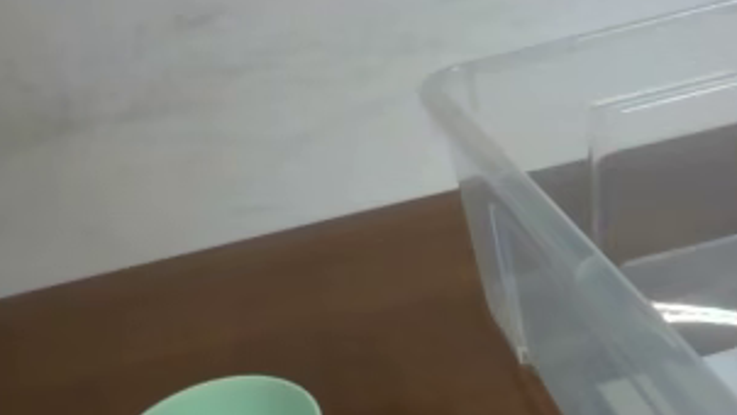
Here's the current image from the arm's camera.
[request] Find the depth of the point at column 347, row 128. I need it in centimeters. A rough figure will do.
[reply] It's 61 centimeters away.
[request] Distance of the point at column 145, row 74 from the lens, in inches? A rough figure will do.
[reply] About 23 inches.
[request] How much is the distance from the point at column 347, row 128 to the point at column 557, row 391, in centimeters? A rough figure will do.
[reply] That's roughly 30 centimeters.
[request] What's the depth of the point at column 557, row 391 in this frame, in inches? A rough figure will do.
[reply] Maybe 15 inches.
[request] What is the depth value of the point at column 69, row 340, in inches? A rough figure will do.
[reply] 21 inches, roughly.
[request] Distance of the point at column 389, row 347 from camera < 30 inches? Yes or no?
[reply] Yes
